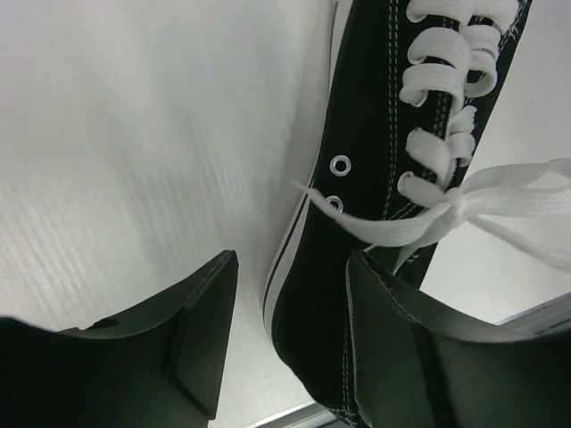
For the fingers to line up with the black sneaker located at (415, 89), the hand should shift 4.3 cm right.
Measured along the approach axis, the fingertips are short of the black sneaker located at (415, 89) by 3.2 cm.
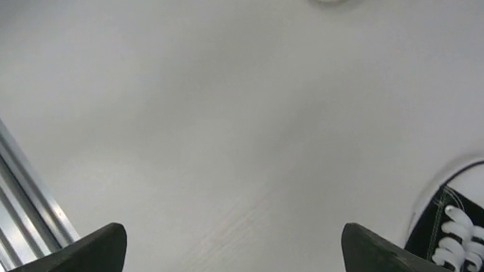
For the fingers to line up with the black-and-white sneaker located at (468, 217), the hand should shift 20.6 cm right.
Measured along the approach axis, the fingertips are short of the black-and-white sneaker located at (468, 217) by 10.7 cm.
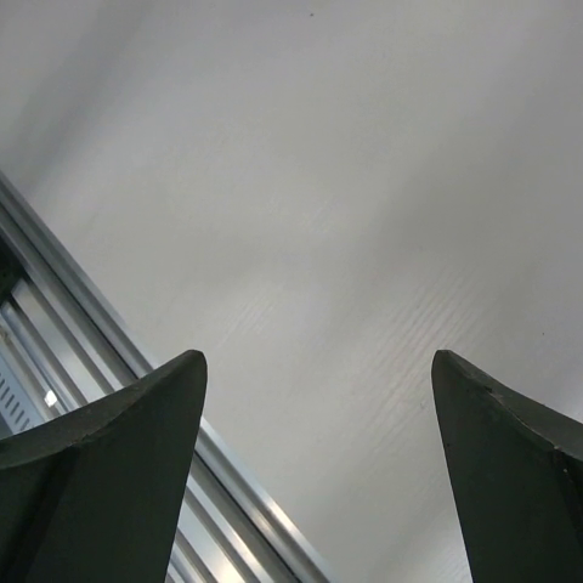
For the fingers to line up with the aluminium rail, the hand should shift 24.4 cm left.
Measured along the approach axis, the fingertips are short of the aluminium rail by 16.9 cm.
